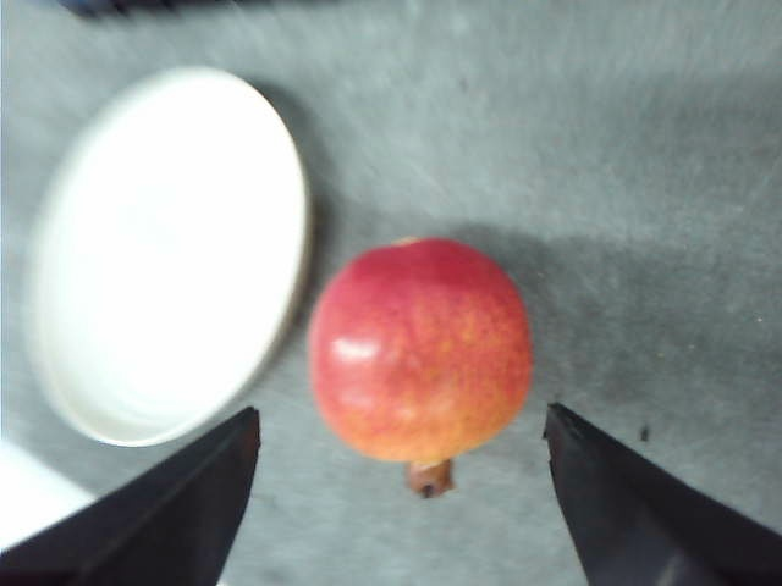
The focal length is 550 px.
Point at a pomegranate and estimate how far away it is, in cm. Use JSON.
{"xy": [422, 349], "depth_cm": 16.0}
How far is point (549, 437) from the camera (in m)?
0.120
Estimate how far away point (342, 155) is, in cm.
27.7
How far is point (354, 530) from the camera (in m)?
0.239
